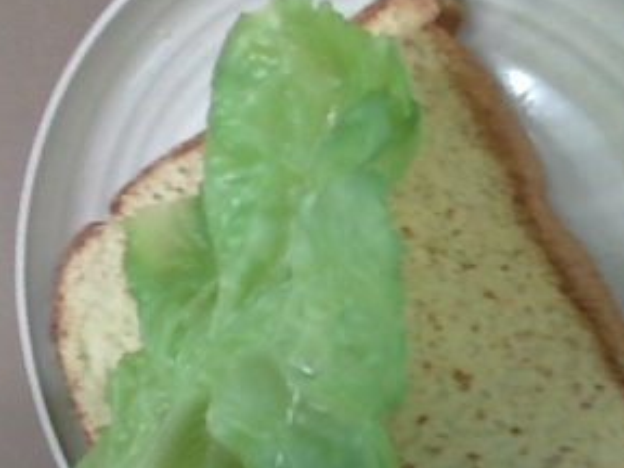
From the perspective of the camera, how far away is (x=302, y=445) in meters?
0.123

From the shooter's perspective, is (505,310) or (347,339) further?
(505,310)

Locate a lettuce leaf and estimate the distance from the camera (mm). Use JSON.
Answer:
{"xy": [291, 291], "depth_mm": 129}

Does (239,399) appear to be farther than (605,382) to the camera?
No

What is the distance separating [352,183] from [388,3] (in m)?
0.072

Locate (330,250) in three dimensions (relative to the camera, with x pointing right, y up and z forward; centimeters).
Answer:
(0.2, -0.2, 12.7)

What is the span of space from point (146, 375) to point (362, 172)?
0.189 ft

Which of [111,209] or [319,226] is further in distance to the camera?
[111,209]

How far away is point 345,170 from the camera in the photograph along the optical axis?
13.1cm

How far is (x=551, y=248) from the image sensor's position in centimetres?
17.5

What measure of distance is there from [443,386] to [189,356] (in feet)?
0.192

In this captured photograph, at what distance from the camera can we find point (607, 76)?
0.176 metres

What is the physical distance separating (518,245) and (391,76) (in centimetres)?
5.4

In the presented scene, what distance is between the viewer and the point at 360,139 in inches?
5.22

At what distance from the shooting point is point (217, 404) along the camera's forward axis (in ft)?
0.426

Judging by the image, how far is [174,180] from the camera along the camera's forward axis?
0.692 ft

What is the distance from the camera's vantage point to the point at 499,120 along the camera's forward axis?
0.181m

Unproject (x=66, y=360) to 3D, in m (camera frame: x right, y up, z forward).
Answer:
(-0.070, -0.036, 0.234)
